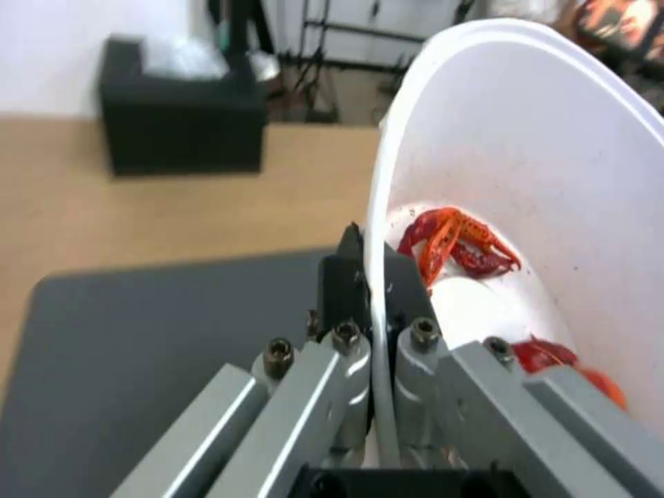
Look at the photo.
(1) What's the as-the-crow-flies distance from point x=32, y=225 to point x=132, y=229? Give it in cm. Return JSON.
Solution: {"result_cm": 9.6}
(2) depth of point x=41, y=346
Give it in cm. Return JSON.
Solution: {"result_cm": 29.2}
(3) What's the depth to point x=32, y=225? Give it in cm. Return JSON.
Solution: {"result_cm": 35.7}
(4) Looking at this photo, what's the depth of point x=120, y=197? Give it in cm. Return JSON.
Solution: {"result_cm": 40.7}
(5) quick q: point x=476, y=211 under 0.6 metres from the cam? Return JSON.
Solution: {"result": true}
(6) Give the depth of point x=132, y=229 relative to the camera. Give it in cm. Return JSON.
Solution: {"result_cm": 38.5}
